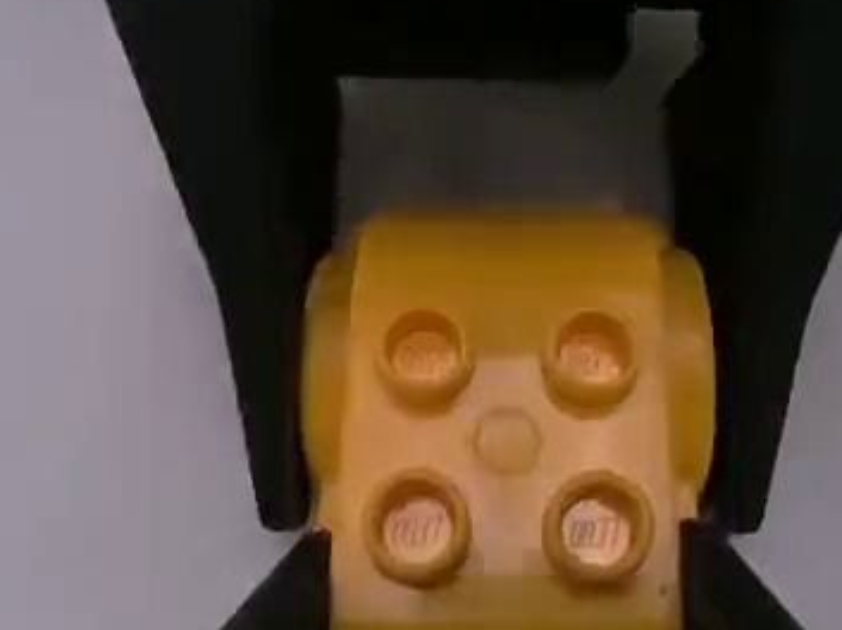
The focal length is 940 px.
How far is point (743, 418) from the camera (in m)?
0.121
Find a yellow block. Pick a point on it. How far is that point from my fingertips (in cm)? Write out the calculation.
Where the fingertips would meet: at (509, 578), depth ≈ 9.5 cm
Yellow block: at (509, 368), depth ≈ 9.7 cm
Ahead = object depth - fingertip depth = 9.7 - 9.5 = 0.2 cm
Right of the fingertips ≈ 0.0 cm
Down from the fingertips ≈ -2.1 cm
Distance = √(ahead² + right² + down²) = √(0.2² + 0.0² + (-2.1)²) = 2.1 cm
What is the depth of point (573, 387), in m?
0.094
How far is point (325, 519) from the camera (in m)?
0.092
